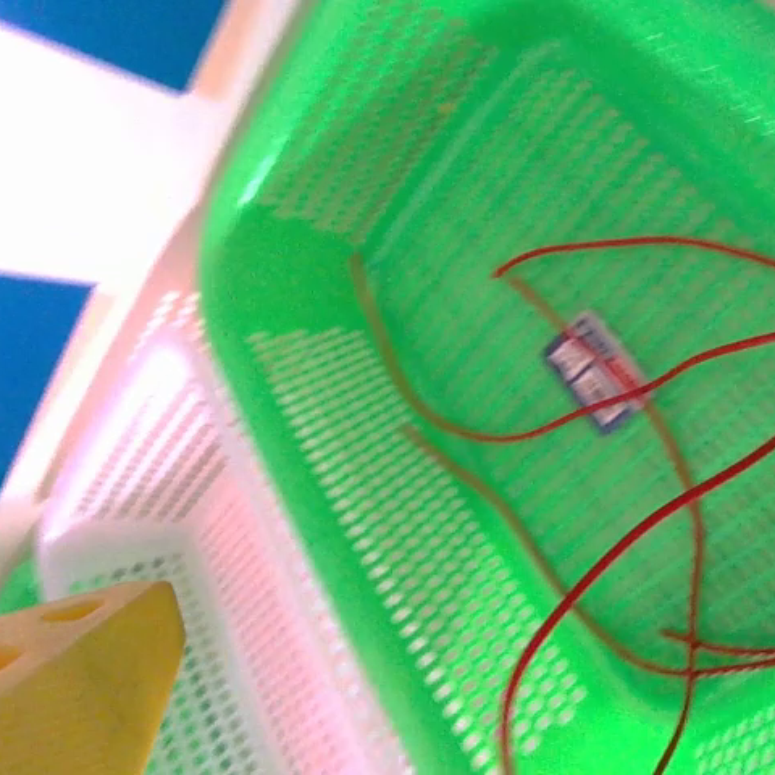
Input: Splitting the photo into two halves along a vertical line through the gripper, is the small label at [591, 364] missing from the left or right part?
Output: left
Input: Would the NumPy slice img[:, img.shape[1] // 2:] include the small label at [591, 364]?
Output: yes
